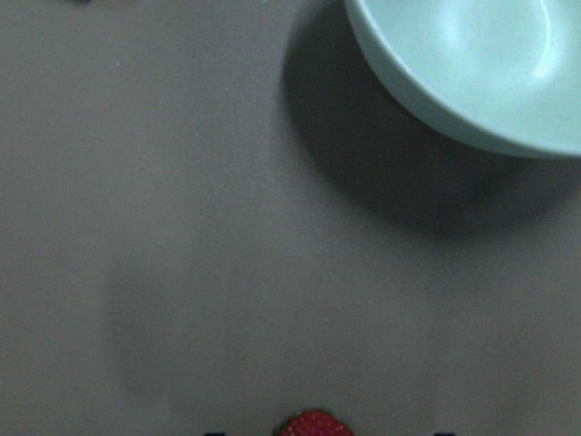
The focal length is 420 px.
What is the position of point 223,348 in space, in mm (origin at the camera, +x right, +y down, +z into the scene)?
(-26, 50, 160)

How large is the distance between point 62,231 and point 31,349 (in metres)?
0.046

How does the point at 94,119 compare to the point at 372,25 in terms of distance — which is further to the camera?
the point at 94,119

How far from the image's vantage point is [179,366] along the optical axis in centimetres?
15.9

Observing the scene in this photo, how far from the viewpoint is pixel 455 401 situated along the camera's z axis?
161 millimetres

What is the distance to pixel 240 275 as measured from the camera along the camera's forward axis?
0.534 ft

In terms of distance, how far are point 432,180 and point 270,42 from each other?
0.087 meters

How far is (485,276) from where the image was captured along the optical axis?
165mm

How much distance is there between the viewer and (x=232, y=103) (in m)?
0.169

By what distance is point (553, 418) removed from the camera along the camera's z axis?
6.34 inches

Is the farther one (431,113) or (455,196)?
(455,196)

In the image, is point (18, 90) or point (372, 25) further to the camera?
point (18, 90)

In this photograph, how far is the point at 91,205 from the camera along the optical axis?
163 mm

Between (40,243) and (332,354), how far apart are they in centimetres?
12.0

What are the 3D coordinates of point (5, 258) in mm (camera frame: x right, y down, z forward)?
(-110, 16, 161)

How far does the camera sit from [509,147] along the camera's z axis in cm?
11.9

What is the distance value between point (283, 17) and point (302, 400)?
0.499 feet

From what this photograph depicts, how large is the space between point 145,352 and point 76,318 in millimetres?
29

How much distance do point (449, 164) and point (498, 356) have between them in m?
0.077

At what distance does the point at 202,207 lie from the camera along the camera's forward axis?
0.540 feet

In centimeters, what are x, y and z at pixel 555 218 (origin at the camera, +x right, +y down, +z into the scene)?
(10.6, 0.1, 16.8)
